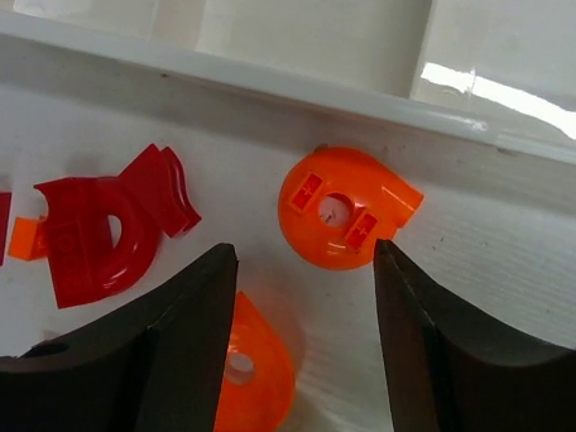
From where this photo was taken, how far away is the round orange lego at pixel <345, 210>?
0.188 meters.
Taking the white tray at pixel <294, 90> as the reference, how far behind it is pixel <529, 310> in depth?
0.053 meters.
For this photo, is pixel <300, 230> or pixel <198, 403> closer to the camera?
Pixel <198, 403>.
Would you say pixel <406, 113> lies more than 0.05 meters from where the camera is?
Yes.
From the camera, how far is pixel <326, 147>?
0.192 meters.
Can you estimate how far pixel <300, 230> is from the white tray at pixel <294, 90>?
0.072 meters.
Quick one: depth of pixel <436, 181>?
0.186 meters.
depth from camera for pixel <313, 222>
0.190 meters.
